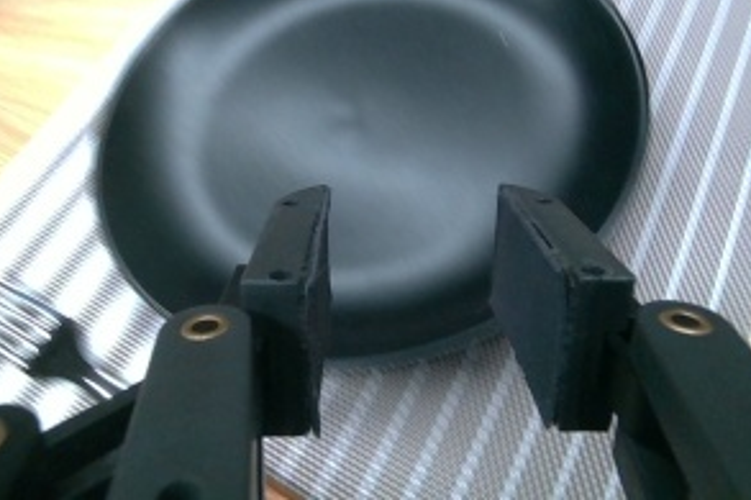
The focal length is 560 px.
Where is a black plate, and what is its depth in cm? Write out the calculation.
Pixel: (398, 65)
Opposite edges: (128, 68), (618, 199)
Size in the image = √((618 − 128)² + (199 − 68)²) = 507 px
Real size ≈ 20.5 cm
Distance from the camera = focal length × real size ÷ size in the image = 560 × 20.5 ÷ 507 = 22.6 cm
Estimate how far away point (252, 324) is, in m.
0.07
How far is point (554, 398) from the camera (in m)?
0.08
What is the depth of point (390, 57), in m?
0.25
